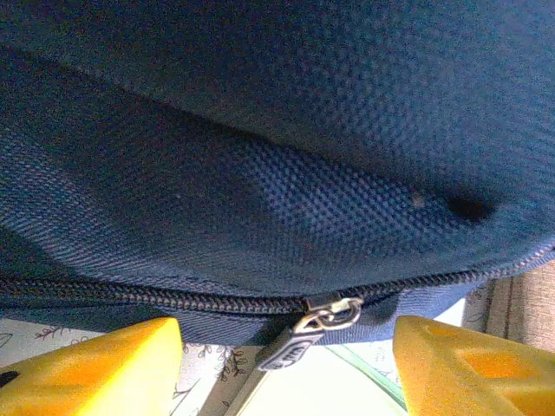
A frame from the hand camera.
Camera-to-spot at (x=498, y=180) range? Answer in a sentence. The depth at the spot at (x=498, y=180) is 2.2in.
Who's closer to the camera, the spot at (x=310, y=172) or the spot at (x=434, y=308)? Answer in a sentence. Looking at the spot at (x=310, y=172) and the spot at (x=434, y=308), the camera sits closer to the spot at (x=310, y=172).
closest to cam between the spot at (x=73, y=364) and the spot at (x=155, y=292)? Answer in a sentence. Out of the spot at (x=73, y=364) and the spot at (x=155, y=292), closest to the camera is the spot at (x=73, y=364).
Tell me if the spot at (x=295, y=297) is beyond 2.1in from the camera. Yes.
